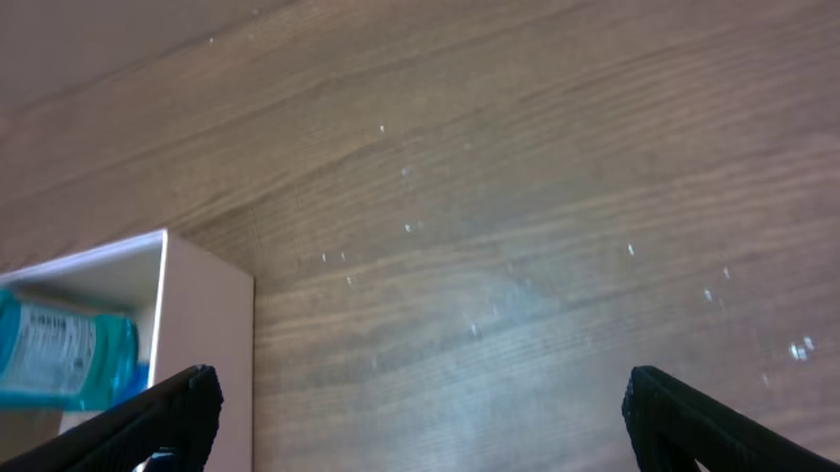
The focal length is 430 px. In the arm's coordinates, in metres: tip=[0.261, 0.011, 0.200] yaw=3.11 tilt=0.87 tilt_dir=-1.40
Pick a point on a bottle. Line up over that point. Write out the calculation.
Bottle: at (68, 352)
Going straight down, the gripper lands at: (490, 410)
Error right in the picture: about -0.304 m
Error up in the picture: about 0.037 m
Picture right, in the arm's axes = (cos(yaw), sin(yaw)) = (cos(3.11), sin(3.11)) = (-1.000, 0.032)
Picture up, in the arm's axes = (-sin(yaw), cos(yaw)) = (-0.032, -1.000)
Move = error right * picture right + error up * picture up = -0.304 * (-1.000, 0.032) + 0.037 * (-0.032, -1.000) = (0.303, -0.047) m
New position = tip + move = (0.261, 0.011) + (0.303, -0.047) = (0.564, -0.036) m
Length of the move = sqrt(0.303^2 + (-0.047)^2) = 0.307 m
Lined up before moving (within 0.02 m)? 0.307 >= 0.02, so no
